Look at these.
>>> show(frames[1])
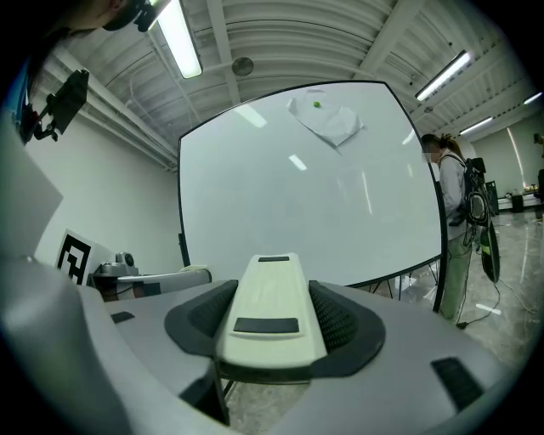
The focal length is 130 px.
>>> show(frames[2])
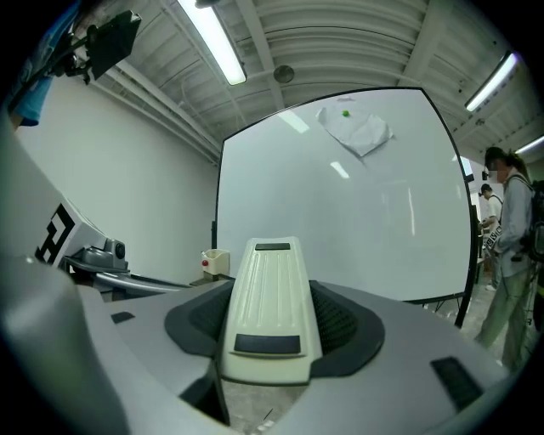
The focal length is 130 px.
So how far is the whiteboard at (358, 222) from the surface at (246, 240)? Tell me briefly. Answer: approx 0.486 m
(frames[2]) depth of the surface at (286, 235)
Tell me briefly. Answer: Somewhere near 0.514 m.
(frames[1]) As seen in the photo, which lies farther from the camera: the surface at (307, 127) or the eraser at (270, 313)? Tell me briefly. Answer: The surface at (307, 127).
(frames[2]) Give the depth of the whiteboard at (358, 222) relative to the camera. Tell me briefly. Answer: Somewhere near 0.389 m.
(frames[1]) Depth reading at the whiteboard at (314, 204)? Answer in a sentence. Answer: The depth is 0.439 m.
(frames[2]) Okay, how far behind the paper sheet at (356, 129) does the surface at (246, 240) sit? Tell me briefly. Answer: Estimated 0.220 m.
